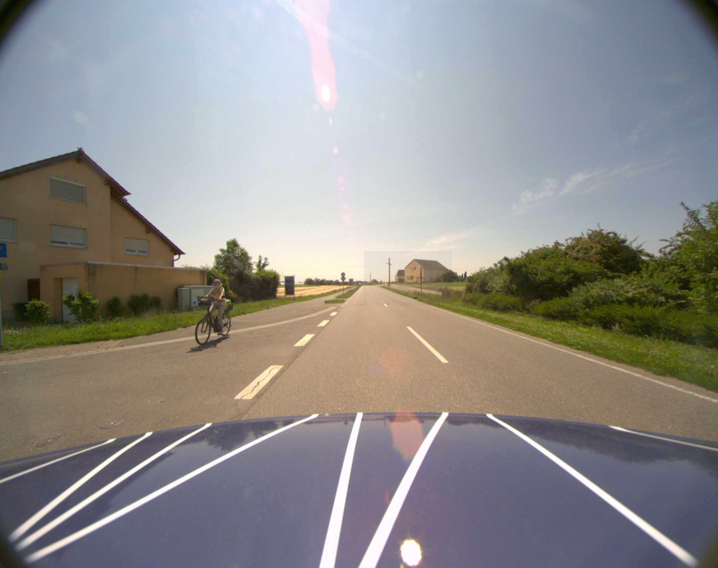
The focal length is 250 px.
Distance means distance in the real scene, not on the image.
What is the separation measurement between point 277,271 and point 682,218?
28.1 metres

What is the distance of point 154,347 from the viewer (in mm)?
7481

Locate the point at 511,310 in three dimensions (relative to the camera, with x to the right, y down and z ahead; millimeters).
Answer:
(7135, 1099, 11900)

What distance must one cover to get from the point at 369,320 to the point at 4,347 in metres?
11.2

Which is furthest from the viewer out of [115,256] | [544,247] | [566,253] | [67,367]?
[115,256]

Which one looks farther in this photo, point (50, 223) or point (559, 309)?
point (50, 223)

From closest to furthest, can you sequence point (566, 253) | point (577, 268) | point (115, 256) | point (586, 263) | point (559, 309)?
1. point (559, 309)
2. point (577, 268)
3. point (586, 263)
4. point (566, 253)
5. point (115, 256)

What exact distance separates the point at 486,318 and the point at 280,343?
8.40 meters

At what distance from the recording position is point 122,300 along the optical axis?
1172cm

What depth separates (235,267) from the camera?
22.1 m

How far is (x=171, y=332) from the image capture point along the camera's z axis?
9.25 m

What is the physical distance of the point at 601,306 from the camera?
7.79 metres

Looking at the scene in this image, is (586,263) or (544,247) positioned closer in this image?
(586,263)

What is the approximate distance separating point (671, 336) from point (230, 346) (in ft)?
35.9

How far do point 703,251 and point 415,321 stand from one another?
7.80 m

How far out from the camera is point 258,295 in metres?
23.8

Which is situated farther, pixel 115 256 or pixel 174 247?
pixel 174 247

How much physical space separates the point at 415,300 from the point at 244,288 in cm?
1518

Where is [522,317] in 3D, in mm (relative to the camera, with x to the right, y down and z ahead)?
(7076, 1337, 11020)

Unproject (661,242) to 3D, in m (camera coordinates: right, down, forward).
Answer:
(15.00, -2.19, 12.55)

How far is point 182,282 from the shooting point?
14.7m

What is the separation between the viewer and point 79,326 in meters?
9.97

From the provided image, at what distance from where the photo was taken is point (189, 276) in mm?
15114
